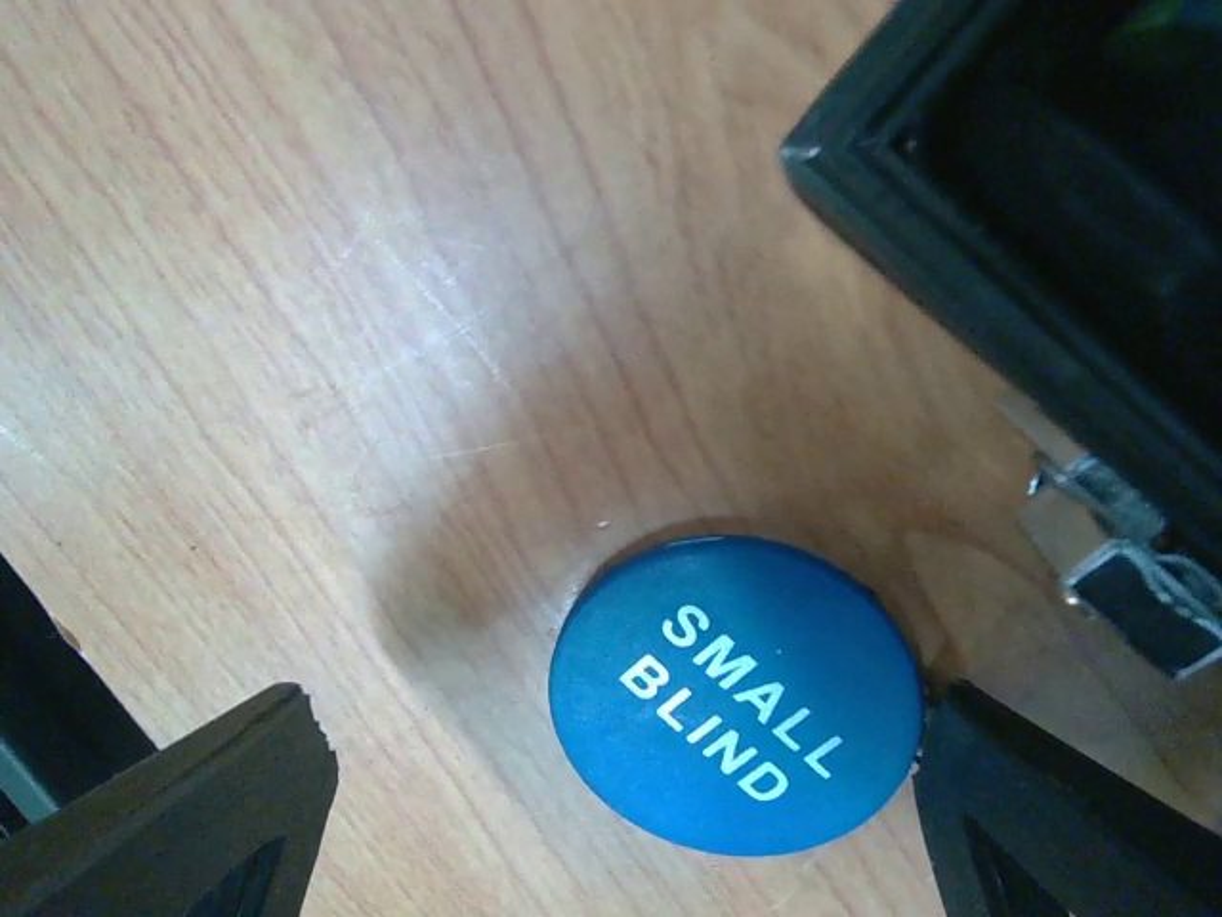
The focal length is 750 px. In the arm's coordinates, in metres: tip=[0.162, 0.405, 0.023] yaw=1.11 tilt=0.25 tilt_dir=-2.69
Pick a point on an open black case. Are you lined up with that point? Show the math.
Open black case: at (1070, 172)
Going straight down, the gripper lands at: (623, 714)
Offset right in the picture ≈ 0.032 m
Offset up in the picture ≈ 0.064 m
Picture right, in the arm's axes = (cos(yaw), sin(yaw)) = (cos(1.11), sin(1.11)) = (0.445, 0.896)
Picture up, in the arm's axes = (-sin(yaw), cos(yaw)) = (-0.896, 0.445)
Move = offset right × picture right + offset up × picture up = 0.032 × (0.445, 0.896) + 0.064 × (-0.896, 0.445) = (-0.043, 0.057) m
Target = tip + move = (0.162, 0.405) + (-0.043, 0.057) = (0.119, 0.462) m
Distance to move = √((-0.043)² + 0.057²) = 0.071 m
Lined up (within 0.02 m)? 0.071 ≥ 0.02, so no
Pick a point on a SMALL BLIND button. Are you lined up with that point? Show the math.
SMALL BLIND button: at (736, 692)
Going straight down, the gripper lands at: (623, 714)
Offset right in the picture ≈ 0.014 m
Offset up in the picture ≈ 0.005 m
Picture right, in the arm's axes = (cos(yaw), sin(yaw)) = (cos(1.11), sin(1.11)) = (0.445, 0.896)
Picture up, in the arm's axes = (-sin(yaw), cos(yaw)) = (-0.896, 0.445)
Move = offset right × picture right + offset up × picture up = 0.014 × (0.445, 0.896) + 0.005 × (-0.896, 0.445) = (0.002, 0.015) m
Target = tip + move = (0.162, 0.405) + (0.002, 0.015) = (0.164, 0.420) m
Distance to move = √(0.002² + 0.015²) = 0.015 m
Lined up (within 0.02 m)? 0.015 < 0.02, so yes
